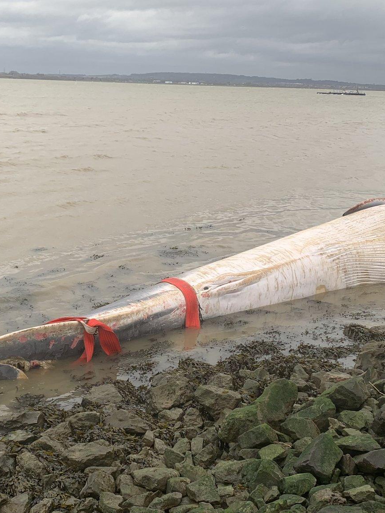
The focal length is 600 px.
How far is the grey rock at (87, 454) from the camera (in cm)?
390.4
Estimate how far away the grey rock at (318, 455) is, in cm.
348.6
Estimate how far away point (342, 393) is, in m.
4.270
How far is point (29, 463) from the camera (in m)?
3.842
